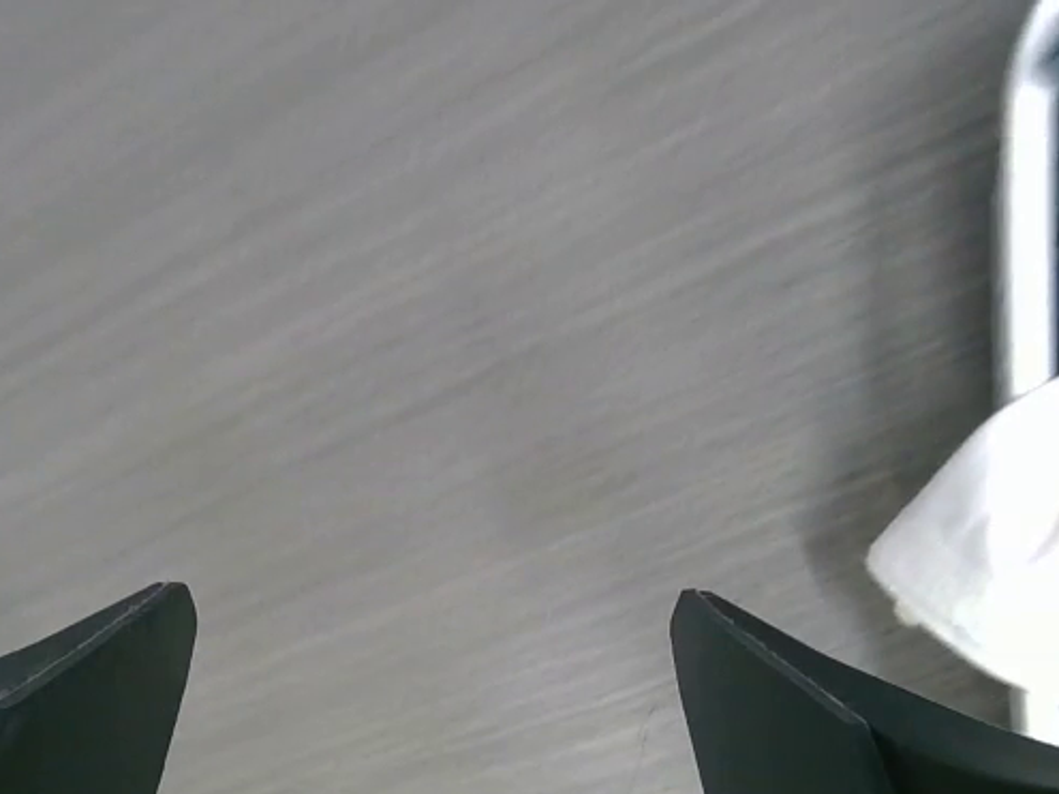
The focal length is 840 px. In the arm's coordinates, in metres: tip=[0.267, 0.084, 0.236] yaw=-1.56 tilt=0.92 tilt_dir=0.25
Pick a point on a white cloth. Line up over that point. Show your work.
White cloth: at (1002, 557)
Where the gripper would land: (584, 559)
Error right in the picture ≈ 0.135 m
Error up in the picture ≈ 0.008 m
Picture right, in the arm's axes = (cos(yaw), sin(yaw)) = (cos(-1.56), sin(-1.56)) = (0.011, -1.000)
Picture up, in the arm's axes = (-sin(yaw), cos(yaw)) = (1.000, 0.011)
Move = error right × picture right + error up × picture up = 0.135 × (0.011, -1.000) + 0.008 × (1.000, 0.011) = (0.009, -0.135) m
Target = tip + move = (0.267, 0.084) + (0.009, -0.135) = (0.276, -0.051) m
Length of the move = √(0.009² + (-0.135)²) = 0.135 m
Lined up before the move (within 0.02 m)? 0.135 ≥ 0.02, so no
